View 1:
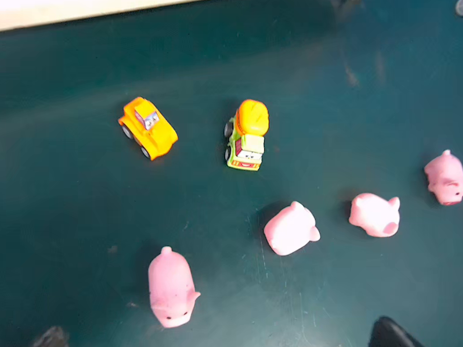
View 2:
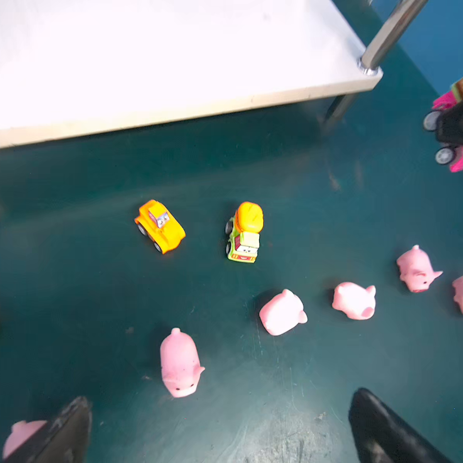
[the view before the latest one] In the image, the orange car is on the left.
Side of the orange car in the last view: left.
